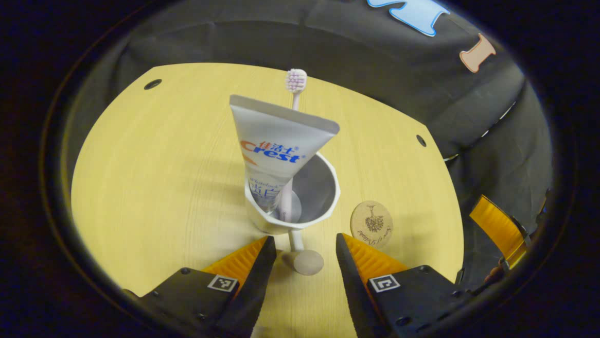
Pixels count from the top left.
Between the point at <236, 180> and the cup at <267, 219>, the one closer to the camera is the cup at <267, 219>.
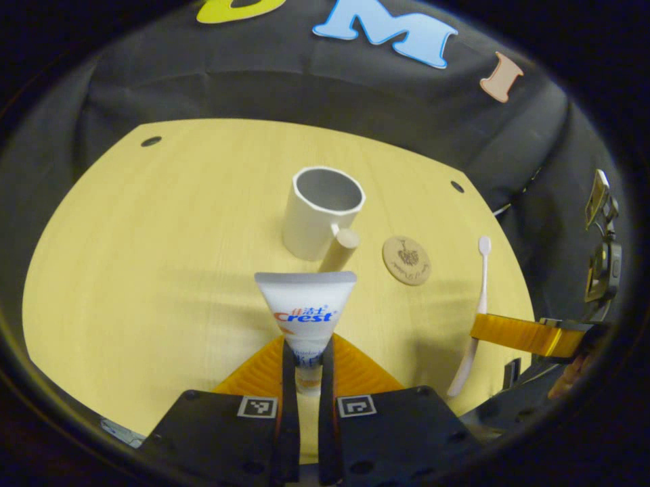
Between the cup at <321, 211> and the coaster at <407, 260>, the one closer to the camera is the cup.
